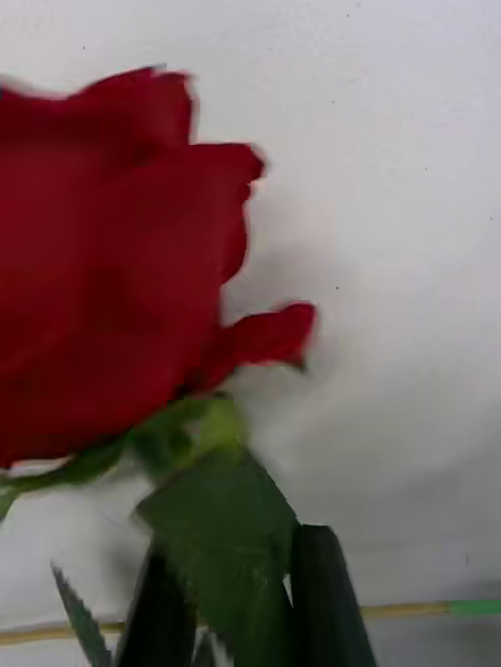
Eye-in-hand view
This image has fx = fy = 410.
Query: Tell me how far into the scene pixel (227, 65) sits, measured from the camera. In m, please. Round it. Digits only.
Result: 0.13
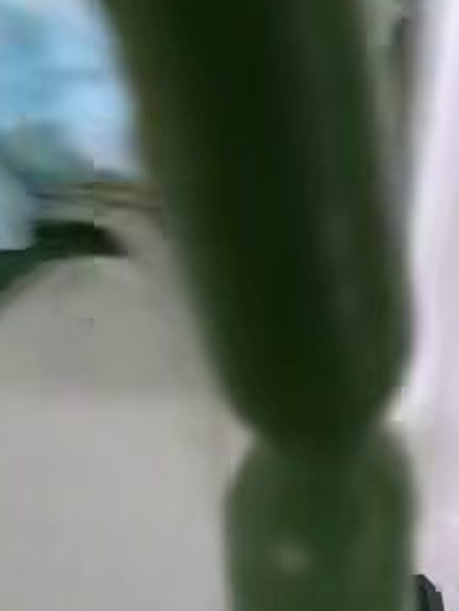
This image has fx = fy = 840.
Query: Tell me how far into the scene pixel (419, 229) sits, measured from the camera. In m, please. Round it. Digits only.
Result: 0.29
